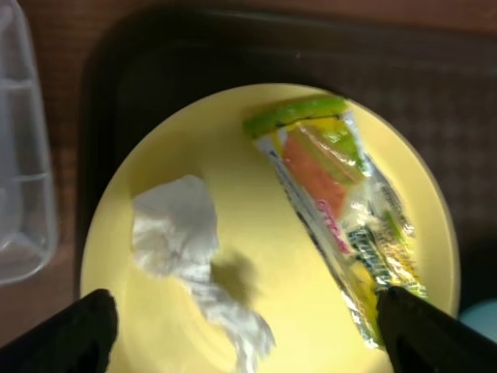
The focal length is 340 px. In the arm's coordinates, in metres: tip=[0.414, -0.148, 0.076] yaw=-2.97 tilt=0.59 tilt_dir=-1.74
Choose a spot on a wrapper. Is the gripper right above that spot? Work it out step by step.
Wrapper: at (340, 192)
Going straight down, the gripper lands at: (212, 271)
Gap right in the picture ≈ 0.066 m
Gap up in the picture ≈ 0.039 m
Picture right, in the arm's axes = (cos(yaw), sin(yaw)) = (cos(-2.97), sin(-2.97)) = (-0.985, -0.171)
Picture up, in the arm's axes = (-sin(yaw), cos(yaw)) = (0.171, -0.985)
Move = gap right × picture right + gap up × picture up = 0.066 × (-0.985, -0.171) + 0.039 × (0.171, -0.985) = (-0.058, -0.050) m
Target = tip + move = (0.414, -0.148) + (-0.058, -0.050) = (0.356, -0.198) m
Distance to move = √((-0.058)² + (-0.050)²) = 0.077 m
Lined up (within 0.02 m)? 0.077 ≥ 0.02, so no
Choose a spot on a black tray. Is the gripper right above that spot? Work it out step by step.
Black tray: at (468, 91)
Going straight down, the gripper lands at: (212, 271)
Gap right in the picture ≈ 0.164 m
Gap up in the picture ≈ 0.108 m
Picture right, in the arm's axes = (cos(yaw), sin(yaw)) = (cos(-2.97), sin(-2.97)) = (-0.985, -0.171)
Picture up, in the arm's axes = (-sin(yaw), cos(yaw)) = (0.171, -0.985)
Move = gap right × picture right + gap up × picture up = 0.164 × (-0.985, -0.171) + 0.108 × (0.171, -0.985) = (-0.143, -0.134) m
Target = tip + move = (0.414, -0.148) + (-0.143, -0.134) = (0.271, -0.282) m
Distance to move = √((-0.143)² + (-0.134)²) = 0.196 m
Lined up (within 0.02 m)? 0.196 ≥ 0.02, so no
